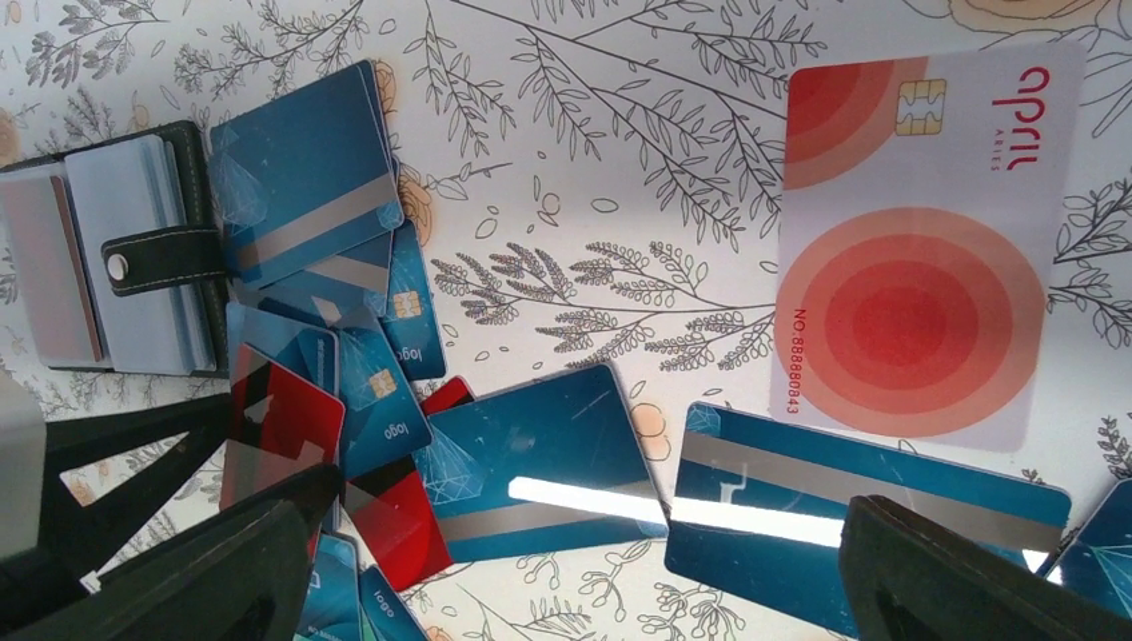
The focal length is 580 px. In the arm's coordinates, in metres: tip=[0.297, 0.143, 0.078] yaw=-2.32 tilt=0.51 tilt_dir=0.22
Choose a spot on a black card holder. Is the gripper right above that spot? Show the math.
Black card holder: at (175, 257)
Going straight down, the gripper lands at: (689, 410)
Error right in the image: about -0.188 m
Error up in the image: about 0.042 m
Image right, in the arm's axes = (cos(yaw), sin(yaw)) = (cos(-2.32), sin(-2.32)) = (-0.681, -0.732)
Image up, in the arm's axes = (-sin(yaw), cos(yaw)) = (0.732, -0.681)
Move = error right * image right + error up * image up = -0.188 * (-0.681, -0.732) + 0.042 * (0.732, -0.681) = (0.159, 0.109) m
Goal = tip + move = (0.297, 0.143) + (0.159, 0.109) = (0.456, 0.252) m
Distance to move = sqrt(0.159^2 + 0.109^2) = 0.193 m
Lined up (within 0.02 m)? 0.193 >= 0.02, so no
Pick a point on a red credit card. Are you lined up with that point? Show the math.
Red credit card: at (387, 497)
Going straight down, the gripper lands at: (689, 410)
Error right in the image: about -0.113 m
Error up in the image: about -0.048 m
Image right, in the arm's axes = (cos(yaw), sin(yaw)) = (cos(-2.32), sin(-2.32)) = (-0.681, -0.732)
Image up, in the arm's axes = (-sin(yaw), cos(yaw)) = (0.732, -0.681)
Move = error right * image right + error up * image up = -0.113 * (-0.681, -0.732) + (-0.048) * (0.732, -0.681) = (0.042, 0.115) m
Goal = tip + move = (0.297, 0.143) + (0.042, 0.115) = (0.339, 0.258) m
Distance to move = sqrt(0.042^2 + 0.115^2) = 0.122 m
Lined up (within 0.02 m)? 0.122 >= 0.02, so no
